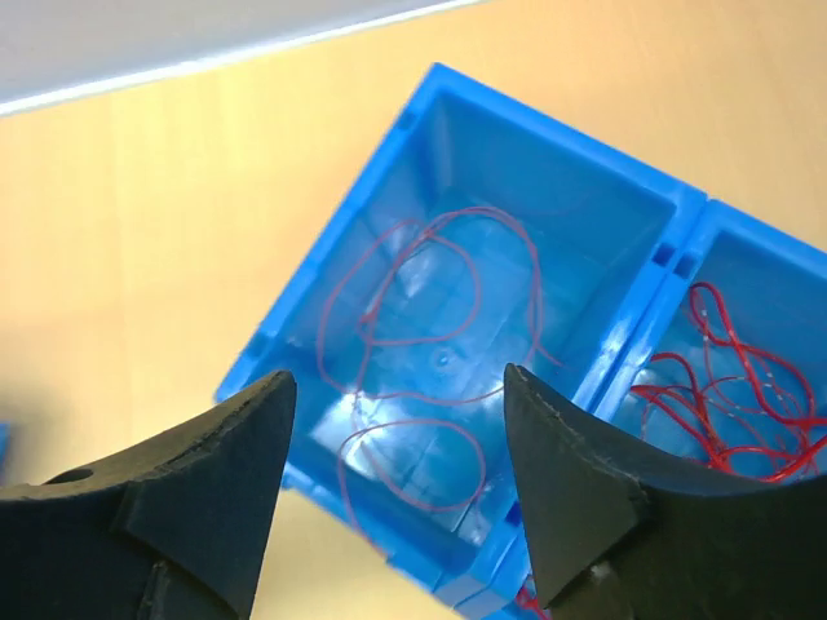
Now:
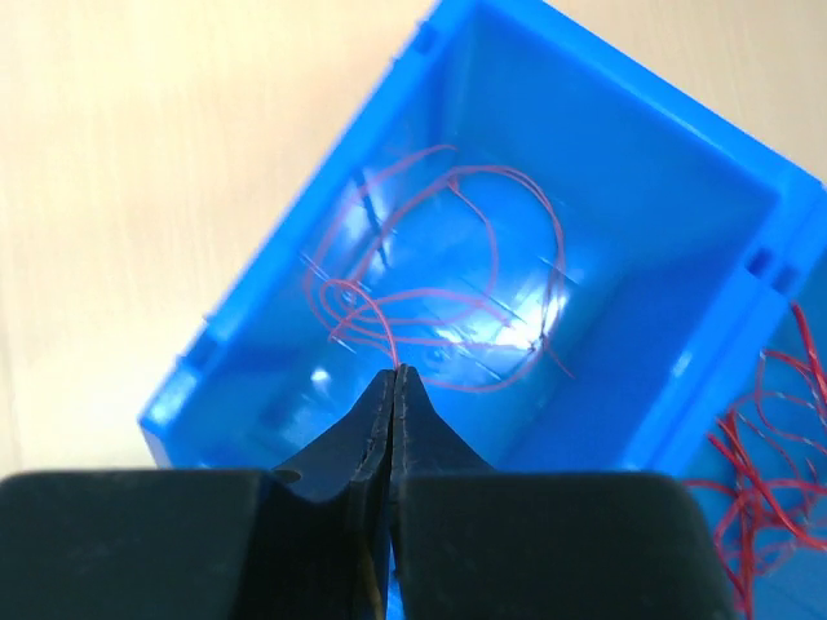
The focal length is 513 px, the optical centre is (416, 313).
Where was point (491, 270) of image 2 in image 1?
[484, 290]
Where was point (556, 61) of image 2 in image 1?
[499, 127]
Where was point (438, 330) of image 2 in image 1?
[445, 341]
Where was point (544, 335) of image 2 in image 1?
[533, 337]
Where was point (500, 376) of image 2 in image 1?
hidden
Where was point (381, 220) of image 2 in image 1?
[393, 256]
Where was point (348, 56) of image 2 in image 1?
[361, 136]
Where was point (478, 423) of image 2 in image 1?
[483, 415]
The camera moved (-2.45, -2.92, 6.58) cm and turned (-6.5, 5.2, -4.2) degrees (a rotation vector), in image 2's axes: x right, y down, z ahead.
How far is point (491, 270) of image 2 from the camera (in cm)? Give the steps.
Same point in image 1: (484, 290)
Lens distortion: small
Without the rotation = (484, 290) rotated by (6.5, -5.2, 4.2) degrees = (441, 235)
Disparity in x = 441 − 491 = -50 px
Pixels from centre = 441 − 416 = 25 px
Depth = (focal length × move right − pixels from centre × move ahead) ÷ disparity = (513 × (-2.45) − 25 × 6.58) ÷ (-50) = (-1256.85 − 164.5) ÷ (-50) = -1421.35 ÷ (-50) = 28.4 cm
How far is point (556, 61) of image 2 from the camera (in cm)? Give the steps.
Same point in image 1: (499, 127)
Lens distortion: small
Without the rotation = (499, 127) rotated by (6.5, -5.2, 4.2) degrees = (471, 66)
Disparity in x = 471 − 556 = -85 px
Pixels from centre = 471 − 416 = 55 px
Depth = (focal length × move right − pixels from centre × move ahead) ÷ disparity = (513 × (-2.45) − 55 × 6.58) ÷ (-85) = (-1256.85 − 361.9) ÷ (-85) = -1618.75 ÷ (-85) = 19.0 cm
